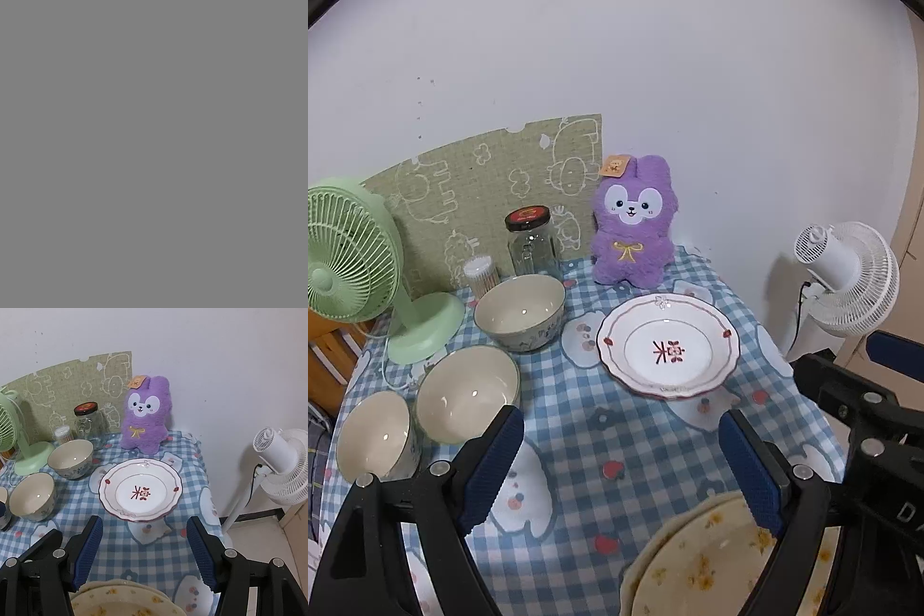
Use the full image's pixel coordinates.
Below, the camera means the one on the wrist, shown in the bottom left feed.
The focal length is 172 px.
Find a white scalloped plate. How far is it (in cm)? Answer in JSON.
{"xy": [140, 492], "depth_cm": 38.6}
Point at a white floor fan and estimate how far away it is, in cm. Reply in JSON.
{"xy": [288, 465], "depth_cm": 41.5}
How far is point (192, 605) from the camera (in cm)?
21.1
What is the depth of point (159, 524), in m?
0.33
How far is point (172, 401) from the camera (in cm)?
50.6
